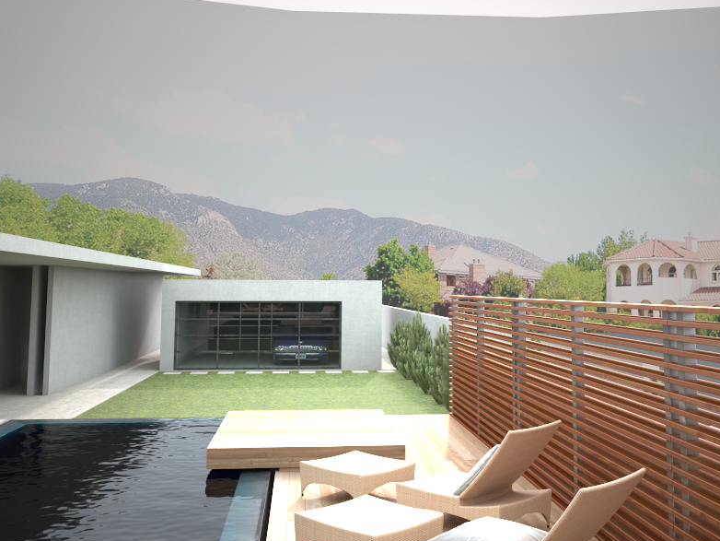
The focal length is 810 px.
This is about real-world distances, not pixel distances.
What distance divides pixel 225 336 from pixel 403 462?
61.6ft

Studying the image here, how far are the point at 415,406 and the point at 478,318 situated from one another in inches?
298

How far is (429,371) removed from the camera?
19488 mm

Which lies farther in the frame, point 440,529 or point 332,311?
point 332,311

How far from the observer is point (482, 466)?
6163 mm

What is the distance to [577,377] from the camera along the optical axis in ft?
21.4

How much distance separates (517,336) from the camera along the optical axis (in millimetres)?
8449

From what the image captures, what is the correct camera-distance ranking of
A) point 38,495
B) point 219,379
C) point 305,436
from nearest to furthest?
point 38,495 < point 305,436 < point 219,379

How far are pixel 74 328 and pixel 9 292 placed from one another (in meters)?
1.79

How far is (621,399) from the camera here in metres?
5.86

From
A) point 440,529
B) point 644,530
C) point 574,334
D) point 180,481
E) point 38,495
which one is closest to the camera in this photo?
point 644,530

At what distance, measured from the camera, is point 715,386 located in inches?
175

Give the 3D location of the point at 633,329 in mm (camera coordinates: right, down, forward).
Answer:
(1859, 400, 5505)

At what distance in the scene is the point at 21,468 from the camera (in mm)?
8646

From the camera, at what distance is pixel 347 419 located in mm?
10135

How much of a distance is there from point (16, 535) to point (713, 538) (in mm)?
4898

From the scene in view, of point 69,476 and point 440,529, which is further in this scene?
point 69,476

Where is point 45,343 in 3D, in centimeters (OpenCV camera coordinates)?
(-726, 166, 1930)

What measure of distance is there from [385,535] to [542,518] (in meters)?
1.91

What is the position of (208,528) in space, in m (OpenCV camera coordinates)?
(-1.16, 1.97, 6.50)

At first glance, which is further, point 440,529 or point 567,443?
point 567,443

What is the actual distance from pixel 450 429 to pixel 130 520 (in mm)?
5084

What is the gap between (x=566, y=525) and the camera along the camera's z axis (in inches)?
171
